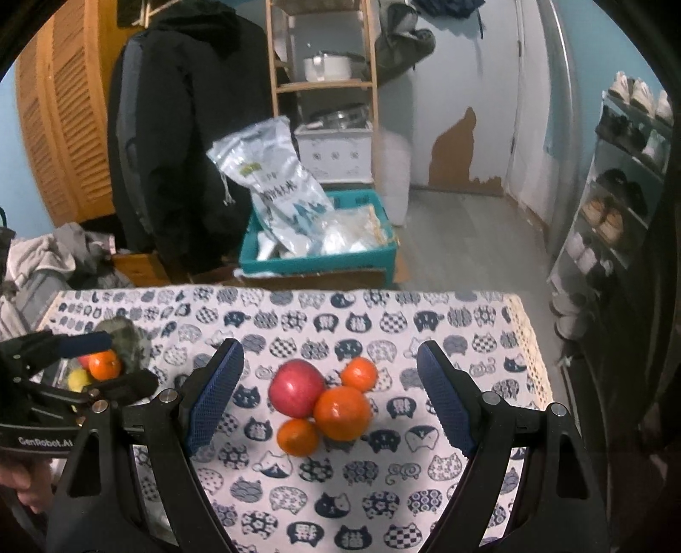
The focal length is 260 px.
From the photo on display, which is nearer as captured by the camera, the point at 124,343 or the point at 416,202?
the point at 124,343

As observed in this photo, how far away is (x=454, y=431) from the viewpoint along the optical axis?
2.74 inches

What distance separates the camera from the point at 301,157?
703 mm

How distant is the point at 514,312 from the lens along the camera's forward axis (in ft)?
1.148

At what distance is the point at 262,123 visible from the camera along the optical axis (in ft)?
1.789

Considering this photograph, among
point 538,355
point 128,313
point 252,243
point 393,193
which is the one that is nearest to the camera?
point 538,355

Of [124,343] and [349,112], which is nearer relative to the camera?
[124,343]

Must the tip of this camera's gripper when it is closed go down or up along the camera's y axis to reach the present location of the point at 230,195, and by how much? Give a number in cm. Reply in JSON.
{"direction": "up", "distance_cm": 23.7}

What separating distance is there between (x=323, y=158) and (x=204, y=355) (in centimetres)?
60.1

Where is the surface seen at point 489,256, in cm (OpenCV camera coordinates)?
(73.8, -8.6, 104.7)

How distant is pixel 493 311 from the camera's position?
36.2cm

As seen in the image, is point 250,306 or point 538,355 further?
point 250,306

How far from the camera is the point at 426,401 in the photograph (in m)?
0.302

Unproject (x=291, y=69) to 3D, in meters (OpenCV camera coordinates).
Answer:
(-0.144, -0.784, 0.768)

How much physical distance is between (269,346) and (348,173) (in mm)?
557

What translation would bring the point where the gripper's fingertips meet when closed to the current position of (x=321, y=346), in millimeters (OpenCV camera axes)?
(-12, 68, 249)

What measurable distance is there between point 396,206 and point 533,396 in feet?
3.420

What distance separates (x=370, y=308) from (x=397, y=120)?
2.819ft

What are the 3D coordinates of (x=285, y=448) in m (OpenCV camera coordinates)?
(-0.048, 0.193, 0.244)

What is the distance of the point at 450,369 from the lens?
0.281 ft

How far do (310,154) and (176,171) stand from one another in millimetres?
372

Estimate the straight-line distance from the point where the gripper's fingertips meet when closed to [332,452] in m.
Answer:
0.224

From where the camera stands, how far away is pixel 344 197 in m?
0.732

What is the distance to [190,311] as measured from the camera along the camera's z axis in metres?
0.411

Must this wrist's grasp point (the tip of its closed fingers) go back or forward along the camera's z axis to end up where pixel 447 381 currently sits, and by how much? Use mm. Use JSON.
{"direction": "back", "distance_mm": 49}

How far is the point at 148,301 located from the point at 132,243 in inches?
14.95

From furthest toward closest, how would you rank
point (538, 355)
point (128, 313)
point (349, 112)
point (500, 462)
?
1. point (349, 112)
2. point (128, 313)
3. point (538, 355)
4. point (500, 462)
